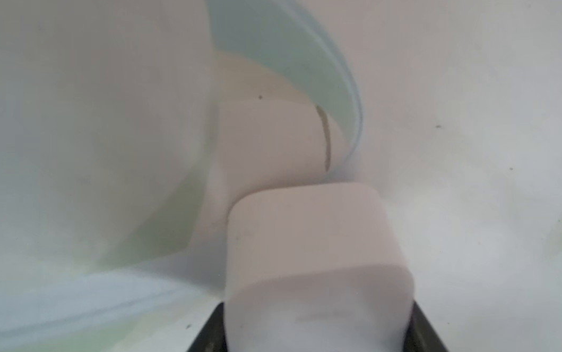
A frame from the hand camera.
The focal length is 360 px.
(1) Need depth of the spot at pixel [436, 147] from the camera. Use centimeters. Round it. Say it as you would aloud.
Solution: Eleven centimetres.
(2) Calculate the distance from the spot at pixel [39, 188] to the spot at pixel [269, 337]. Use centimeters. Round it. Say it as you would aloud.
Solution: Five centimetres.
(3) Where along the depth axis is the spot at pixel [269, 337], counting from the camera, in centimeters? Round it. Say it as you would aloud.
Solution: Eight centimetres.
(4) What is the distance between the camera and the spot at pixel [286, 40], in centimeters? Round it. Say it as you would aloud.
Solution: Seven centimetres.
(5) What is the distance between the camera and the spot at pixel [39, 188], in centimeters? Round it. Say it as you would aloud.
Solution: Eight centimetres.
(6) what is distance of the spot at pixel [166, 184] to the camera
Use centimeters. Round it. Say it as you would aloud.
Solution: Eight centimetres.
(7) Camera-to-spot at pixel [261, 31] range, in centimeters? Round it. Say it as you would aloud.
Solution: Seven centimetres.
